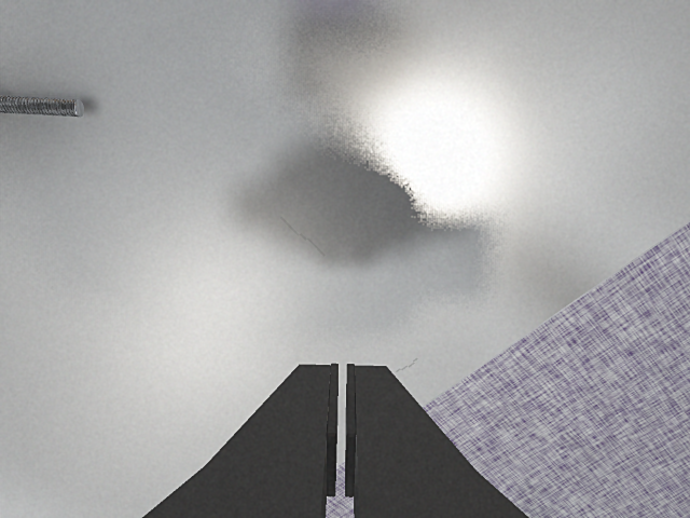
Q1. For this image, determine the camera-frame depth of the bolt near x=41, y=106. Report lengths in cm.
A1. The depth is 10.8 cm.

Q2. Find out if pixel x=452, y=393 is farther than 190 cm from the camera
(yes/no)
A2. No

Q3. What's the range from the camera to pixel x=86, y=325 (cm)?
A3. It's about 13.6 cm away.

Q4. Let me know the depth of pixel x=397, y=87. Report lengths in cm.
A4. 11.1 cm.

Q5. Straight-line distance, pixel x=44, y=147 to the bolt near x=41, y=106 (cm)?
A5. Approximately 1.3 cm.

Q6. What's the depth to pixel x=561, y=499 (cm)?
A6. It's about 119.1 cm away.

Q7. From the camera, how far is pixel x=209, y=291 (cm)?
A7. Close to 13.1 cm.

